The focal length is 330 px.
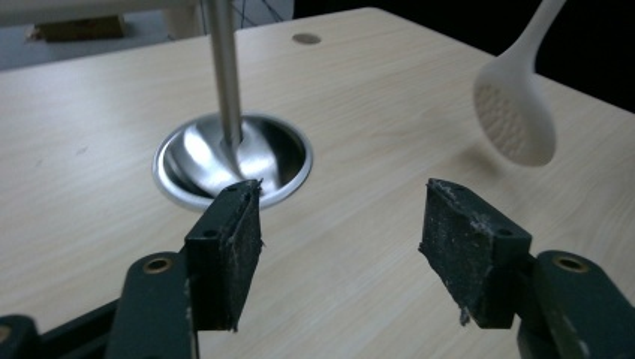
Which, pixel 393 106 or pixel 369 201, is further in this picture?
pixel 393 106

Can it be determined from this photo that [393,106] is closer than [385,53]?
Yes

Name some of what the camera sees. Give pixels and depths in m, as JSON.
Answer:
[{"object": "small round grommet", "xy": [304, 39], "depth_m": 0.537}]

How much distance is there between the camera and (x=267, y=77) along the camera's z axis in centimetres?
43.0

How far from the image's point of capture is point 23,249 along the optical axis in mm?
219

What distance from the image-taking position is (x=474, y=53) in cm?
57.0

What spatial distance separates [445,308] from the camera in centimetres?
21.9

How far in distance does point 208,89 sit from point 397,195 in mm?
257

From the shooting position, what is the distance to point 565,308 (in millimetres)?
53

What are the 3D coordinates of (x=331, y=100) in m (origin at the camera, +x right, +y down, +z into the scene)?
(0.017, -0.097, 0.402)

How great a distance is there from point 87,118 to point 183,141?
110 millimetres

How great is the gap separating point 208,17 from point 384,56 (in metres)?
0.356

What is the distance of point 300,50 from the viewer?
0.505 m

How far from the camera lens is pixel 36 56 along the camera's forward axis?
1687 mm

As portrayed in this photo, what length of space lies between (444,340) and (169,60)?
1.469 feet

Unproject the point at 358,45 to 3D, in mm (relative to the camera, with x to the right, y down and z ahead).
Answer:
(68, -224, 542)

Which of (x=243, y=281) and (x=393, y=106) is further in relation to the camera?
(x=393, y=106)

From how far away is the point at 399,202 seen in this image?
287 mm
